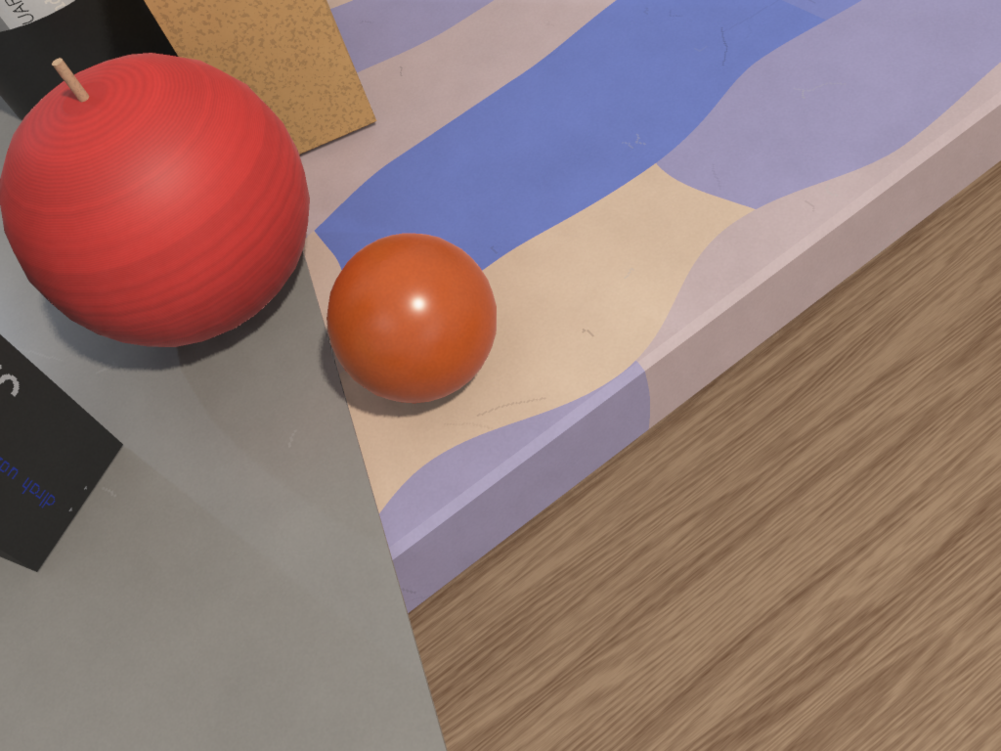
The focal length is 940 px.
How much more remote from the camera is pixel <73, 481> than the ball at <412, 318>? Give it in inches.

1.2

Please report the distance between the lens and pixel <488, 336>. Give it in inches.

8.5

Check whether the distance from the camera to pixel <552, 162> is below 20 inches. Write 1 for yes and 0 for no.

1

